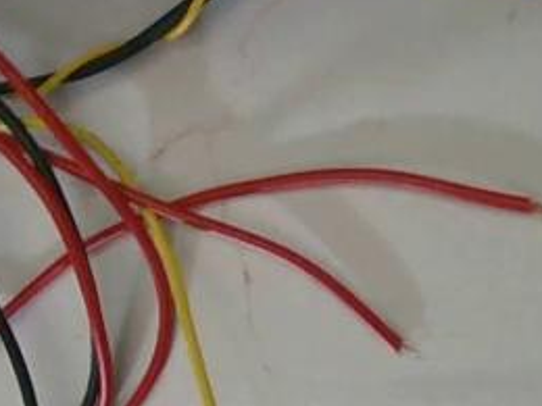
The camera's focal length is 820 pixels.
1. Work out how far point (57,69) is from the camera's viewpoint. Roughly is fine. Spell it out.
twenty centimetres
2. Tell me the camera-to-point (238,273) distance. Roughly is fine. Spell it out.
nineteen centimetres
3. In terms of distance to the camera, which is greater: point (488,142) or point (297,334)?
point (297,334)
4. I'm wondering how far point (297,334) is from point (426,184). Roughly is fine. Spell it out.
five centimetres
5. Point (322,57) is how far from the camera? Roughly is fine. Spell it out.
seventeen centimetres
